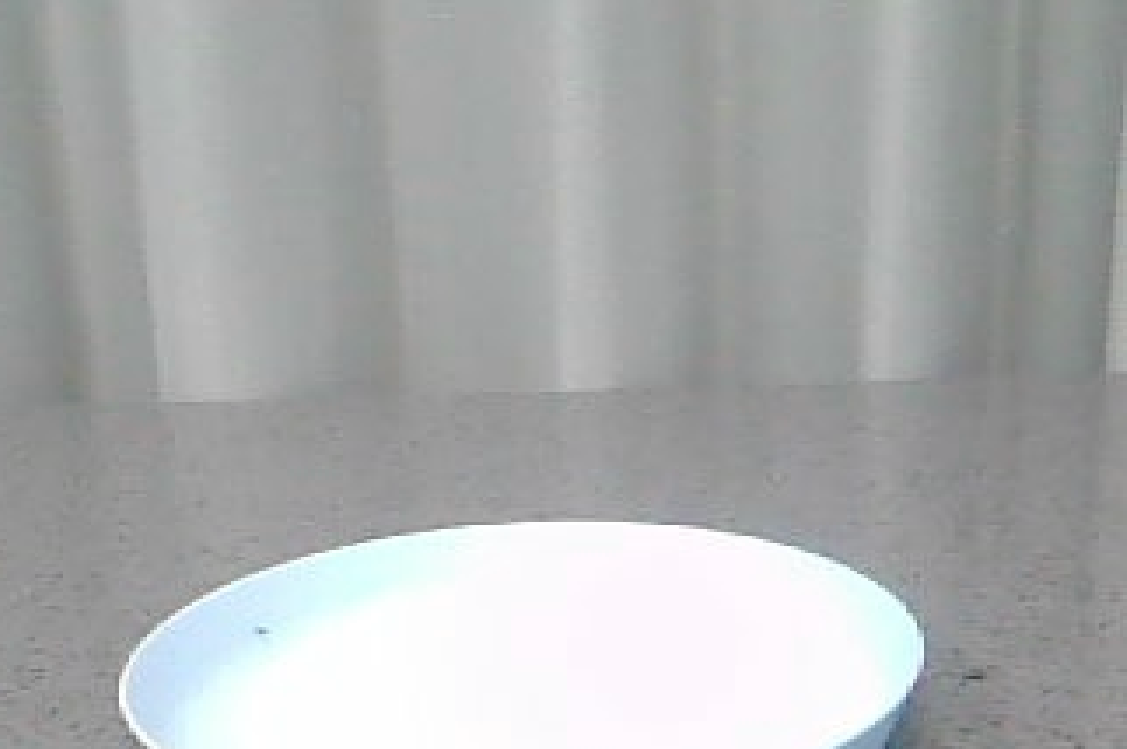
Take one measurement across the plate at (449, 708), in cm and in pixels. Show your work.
Actual size ≈ 17.3 cm
Edge pixels: (136, 728), (915, 676)
Size in the image = √((915 - 136)² + (728 - 676)²) = 781 px
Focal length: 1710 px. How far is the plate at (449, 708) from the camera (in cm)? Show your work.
Depth = focal length · actual size / size in the image = 1710 · 17.3 / 781 = 37.9 cm
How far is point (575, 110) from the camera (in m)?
0.701
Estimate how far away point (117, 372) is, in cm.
75.1
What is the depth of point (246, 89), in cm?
69.5
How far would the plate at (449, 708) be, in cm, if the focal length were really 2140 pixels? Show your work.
Depth = focal length · actual size / size in the image = 2140 · 17.3 / 781 = 47.4 cm
